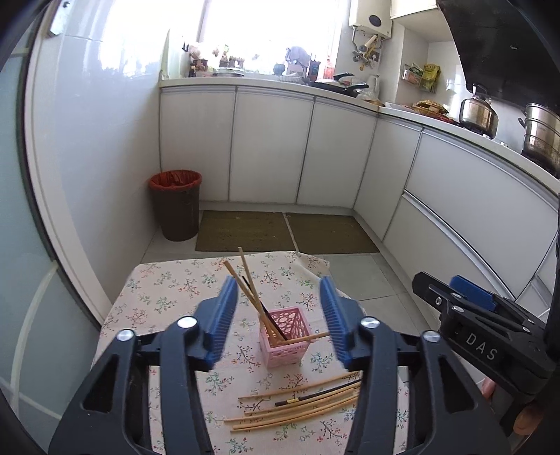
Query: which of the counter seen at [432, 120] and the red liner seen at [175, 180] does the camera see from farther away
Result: The red liner.
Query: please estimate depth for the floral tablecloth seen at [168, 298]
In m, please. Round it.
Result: 0.44 m.
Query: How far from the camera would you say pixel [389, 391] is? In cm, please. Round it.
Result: 5 cm.
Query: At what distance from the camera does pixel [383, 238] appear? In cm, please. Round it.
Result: 107 cm.
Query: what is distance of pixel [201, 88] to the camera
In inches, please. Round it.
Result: 33 in.
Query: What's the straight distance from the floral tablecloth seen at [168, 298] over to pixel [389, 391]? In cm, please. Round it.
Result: 50 cm.
